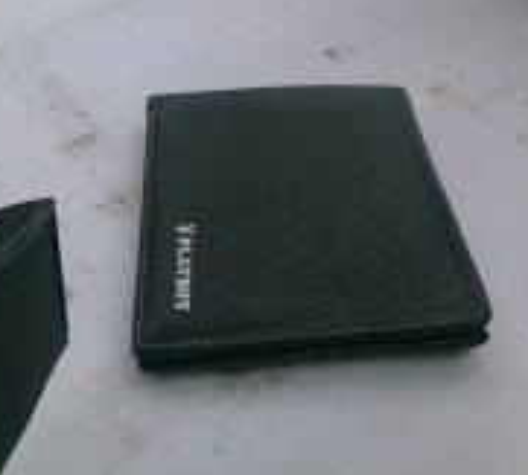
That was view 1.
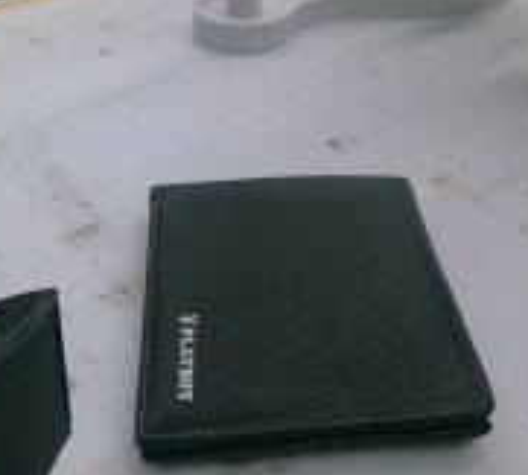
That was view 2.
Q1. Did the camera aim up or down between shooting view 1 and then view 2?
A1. Up.

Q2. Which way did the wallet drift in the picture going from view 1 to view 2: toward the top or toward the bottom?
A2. Toward the bottom.

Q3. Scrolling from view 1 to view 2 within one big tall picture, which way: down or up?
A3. Up.

